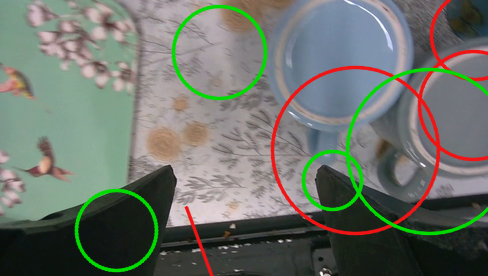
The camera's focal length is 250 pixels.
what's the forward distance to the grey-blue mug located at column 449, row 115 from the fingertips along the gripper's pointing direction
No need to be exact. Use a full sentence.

The forward offset of the grey-blue mug located at column 449, row 115 from the gripper's fingertips along the gripper's pointing direction is 5cm.

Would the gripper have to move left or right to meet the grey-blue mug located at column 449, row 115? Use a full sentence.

Aligning the TCP with the grey-blue mug located at column 449, row 115 requires a shift to the right.

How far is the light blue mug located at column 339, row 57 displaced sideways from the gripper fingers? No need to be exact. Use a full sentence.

The lateral move that lines the hand up with the light blue mug located at column 339, row 57 is 7cm to the right.

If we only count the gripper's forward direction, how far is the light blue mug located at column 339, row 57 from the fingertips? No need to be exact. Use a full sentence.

Counting only the direction the gripper points, the light blue mug located at column 339, row 57 is ahead of the jaw tips by 8cm.

